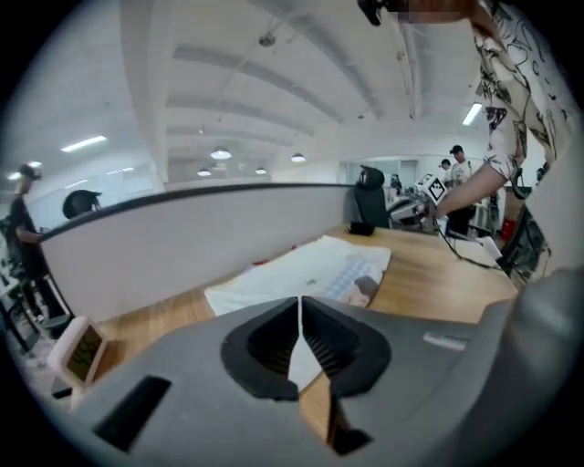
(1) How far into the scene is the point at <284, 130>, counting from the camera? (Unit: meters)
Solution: 4.9
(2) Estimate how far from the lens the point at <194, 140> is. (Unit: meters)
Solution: 3.7
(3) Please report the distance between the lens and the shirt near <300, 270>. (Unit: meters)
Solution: 0.4
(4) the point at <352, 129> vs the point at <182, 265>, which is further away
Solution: point at <352, 129>
